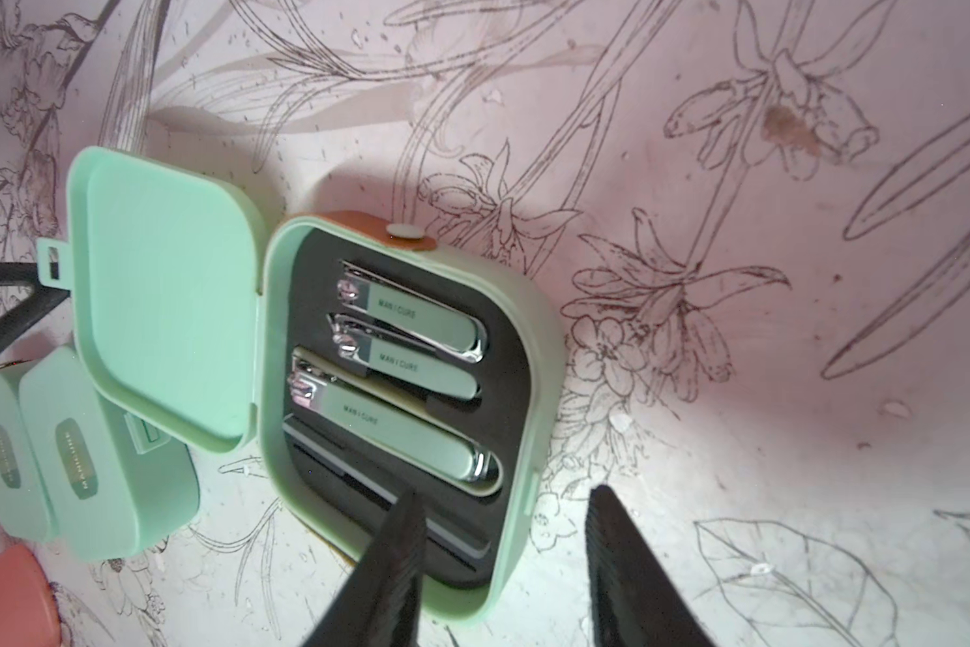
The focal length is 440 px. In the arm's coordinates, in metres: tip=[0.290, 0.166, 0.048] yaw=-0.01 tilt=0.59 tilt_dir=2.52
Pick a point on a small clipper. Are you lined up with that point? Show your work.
Small clipper: pixel (374, 346)
Where the gripper would land: (572, 431)
Gap right in the picture ~ -0.059 m
Gap up in the picture ~ 0.019 m
Picture right, in the arm's axes = (cos(yaw), sin(yaw)) = (cos(-0.01), sin(-0.01)) = (1.000, -0.010)
Picture up, in the arm's axes = (-sin(yaw), cos(yaw)) = (0.010, 1.000)
Move = gap right * picture right + gap up * picture up = -0.059 * (1.000, -0.010) + 0.019 * (0.010, 1.000) = (-0.059, 0.020) m
New position = tip + move = (0.290, 0.166) + (-0.059, 0.020) = (0.231, 0.186) m
Distance to move = sqrt((-0.059)**2 + 0.020**2) = 0.062 m
Lined up (within 0.02 m)? 0.062 >= 0.02, so no
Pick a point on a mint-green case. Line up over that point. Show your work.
Mint-green case: pixel (174, 267)
Where the gripper would land: (572, 431)
Gap right in the picture ~ -0.158 m
Gap up in the picture ~ 0.036 m
Picture right, in the arm's axes = (cos(yaw), sin(yaw)) = (cos(-0.01), sin(-0.01)) = (1.000, -0.010)
Picture up, in the arm's axes = (-sin(yaw), cos(yaw)) = (0.010, 1.000)
Move = gap right * picture right + gap up * picture up = -0.158 * (1.000, -0.010) + 0.036 * (0.010, 1.000) = (-0.158, 0.038) m
New position = tip + move = (0.290, 0.166) + (-0.158, 0.038) = (0.132, 0.204) m
Distance to move = sqrt((-0.158)**2 + 0.038**2) = 0.163 m
Lined up before the move (within 0.02 m)? 0.163 >= 0.02, so no
